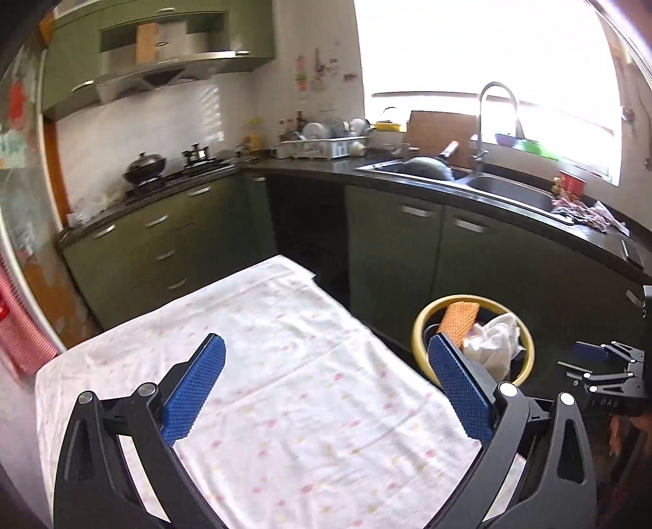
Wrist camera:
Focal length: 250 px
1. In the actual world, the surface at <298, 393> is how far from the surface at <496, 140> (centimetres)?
120.6 cm
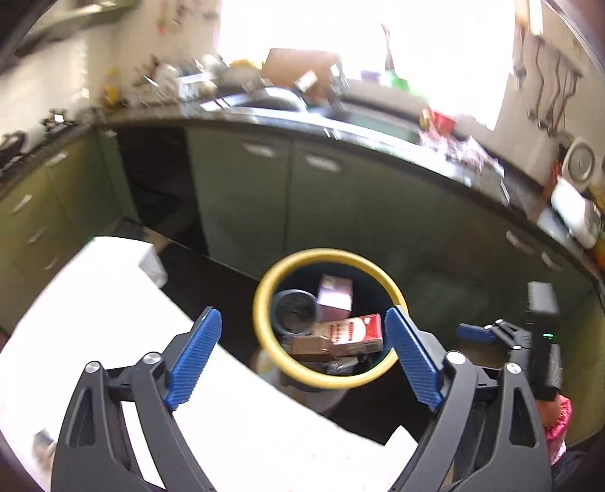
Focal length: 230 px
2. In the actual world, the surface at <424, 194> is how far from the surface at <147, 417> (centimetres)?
61.4 cm
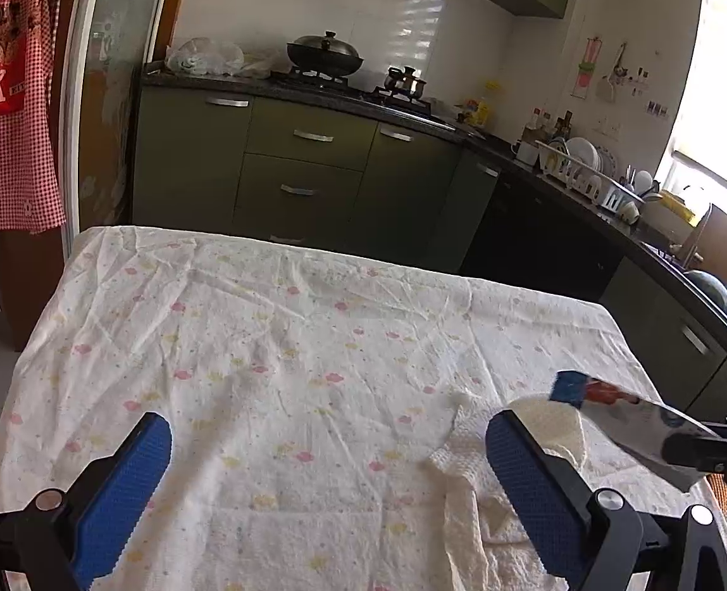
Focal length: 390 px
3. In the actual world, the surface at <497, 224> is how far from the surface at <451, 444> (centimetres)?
124.3 cm
